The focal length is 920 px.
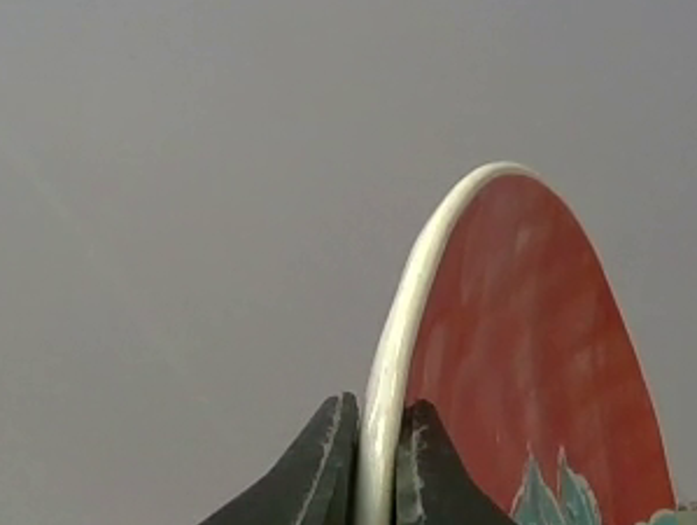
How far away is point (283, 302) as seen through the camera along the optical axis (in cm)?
54.8

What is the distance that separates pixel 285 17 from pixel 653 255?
214 millimetres

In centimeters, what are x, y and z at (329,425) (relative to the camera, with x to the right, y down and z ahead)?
(-0.3, 2.3, 12.9)

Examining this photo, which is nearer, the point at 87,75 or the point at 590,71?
the point at 590,71

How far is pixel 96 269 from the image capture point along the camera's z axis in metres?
0.592

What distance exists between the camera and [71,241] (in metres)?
0.588

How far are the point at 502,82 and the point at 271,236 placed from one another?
6.56 inches

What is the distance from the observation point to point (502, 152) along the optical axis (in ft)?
1.462

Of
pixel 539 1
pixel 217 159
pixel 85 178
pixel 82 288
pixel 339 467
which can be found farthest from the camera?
pixel 82 288

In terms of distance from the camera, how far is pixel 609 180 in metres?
0.431

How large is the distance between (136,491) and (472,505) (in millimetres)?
638

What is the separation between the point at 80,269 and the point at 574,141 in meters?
0.330

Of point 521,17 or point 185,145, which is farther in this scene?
point 185,145

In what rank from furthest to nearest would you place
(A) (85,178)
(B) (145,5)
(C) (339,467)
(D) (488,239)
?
(A) (85,178), (B) (145,5), (D) (488,239), (C) (339,467)

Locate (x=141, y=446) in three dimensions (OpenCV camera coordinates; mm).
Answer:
(-149, 134, 665)

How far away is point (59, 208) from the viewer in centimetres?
57.6

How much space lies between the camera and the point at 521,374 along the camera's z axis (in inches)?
8.44

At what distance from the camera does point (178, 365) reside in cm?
61.0

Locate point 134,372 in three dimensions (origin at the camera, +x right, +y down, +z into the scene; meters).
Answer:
(-0.145, 0.075, 0.628)

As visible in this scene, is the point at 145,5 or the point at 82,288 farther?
the point at 82,288

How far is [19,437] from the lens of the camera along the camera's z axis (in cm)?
71.1

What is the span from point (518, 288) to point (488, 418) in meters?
0.033

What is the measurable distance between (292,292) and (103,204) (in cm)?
12.6
